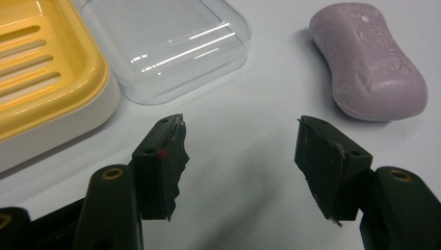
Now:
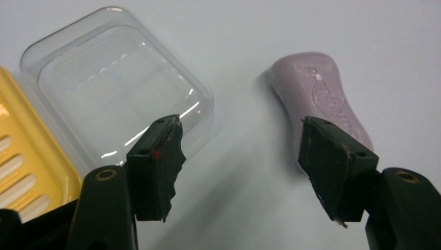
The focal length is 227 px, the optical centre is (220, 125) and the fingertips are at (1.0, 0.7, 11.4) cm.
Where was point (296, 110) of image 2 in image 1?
[338, 48]
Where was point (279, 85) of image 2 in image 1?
[319, 29]
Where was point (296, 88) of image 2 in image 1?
[340, 26]
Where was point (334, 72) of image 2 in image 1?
[380, 17]
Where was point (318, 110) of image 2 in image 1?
[365, 44]
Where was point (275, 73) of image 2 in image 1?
[315, 19]
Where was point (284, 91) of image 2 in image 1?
[325, 33]
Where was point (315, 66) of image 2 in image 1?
[361, 10]
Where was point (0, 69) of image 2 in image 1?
out of view
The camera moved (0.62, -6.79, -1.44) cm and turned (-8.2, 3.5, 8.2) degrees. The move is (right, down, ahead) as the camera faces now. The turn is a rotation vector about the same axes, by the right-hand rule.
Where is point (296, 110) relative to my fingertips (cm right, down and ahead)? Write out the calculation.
In image 1: (338, 48)
Lens distortion: small
With the camera's turn undone = (338, 48) rotated by (8.2, -3.5, -8.2) degrees = (313, -4)
Disparity in y = -4 − 110 = -114 px
Pixels from centre = -4 − 125 = -129 px
Depth = (focal length × move down − pixels from centre × move ahead) / disparity = (227 × (-6.79) − (-129) × (-1.44)) / (-114) = (-1541.33 − 185.76) / (-114) = -1727.09 / (-114) = 15.1 cm
Right of the camera = (x − centre x) × depth / focal length = (296 − 220) × 15.1 / 227 = 5.1 cm
Down from the camera = (y − centre y) × depth / focal length = (110 − 125) × 15.1 / 227 = -1.0 cm
Offset = (right, down, depth) − fingertips = (5.1, -1.0, 15.1) − (1.0, 0.7, 11.4) = (4.1, -1.7, 3.7) cm
Between the fingers? no
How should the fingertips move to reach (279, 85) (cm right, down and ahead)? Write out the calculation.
In image 1: (319, 29)
Lens distortion: small
With the camera's turn undone = (319, 29) rotated by (8.2, -3.5, -8.2) degrees = (292, -22)
Disparity in y = -22 − 85 = -107 px
Pixels from centre = -22 − 125 = -147 px
Depth = (focal length × move down − pixels from centre × move ahead) / disparity = (227 × (-6.79) − (-147) × (-1.44)) / (-107) = (-1541.33 − 211.68) / (-107) = -1753.01 / (-107) = 16.4 cm
Right of the camera = (x − centre x) × depth / focal length = (279 − 220) × 16.4 / 227 = 4.3 cm
Down from the camera = (y − centre y) × depth / focal length = (85 − 125) × 16.4 / 227 = -2.9 cm
Offset = (right, down, depth) − fingertips = (4.3, -2.9, 16.4) − (1.0, 0.7, 11.4) = (3.3, -3.6, 5.0) cm
Between the fingers? no
